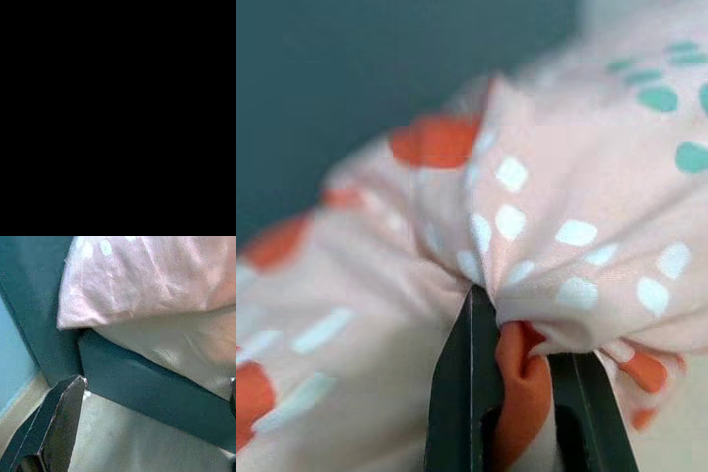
[INFO] distance camera to the pillow located at (147,268) (cm): 26.6
[INFO] distance camera to point (152,252) (cm): 25.6
[INFO] distance camera to point (150,355) (cm): 44.5
[INFO] distance camera to point (123,315) (cm): 33.7
